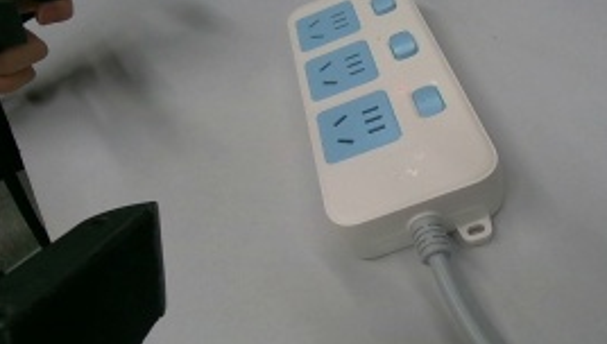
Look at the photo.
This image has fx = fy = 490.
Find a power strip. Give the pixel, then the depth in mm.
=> (390, 107), 215 millimeters
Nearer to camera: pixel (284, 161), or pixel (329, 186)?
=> pixel (329, 186)
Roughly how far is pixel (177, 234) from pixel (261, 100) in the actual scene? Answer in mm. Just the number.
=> 96
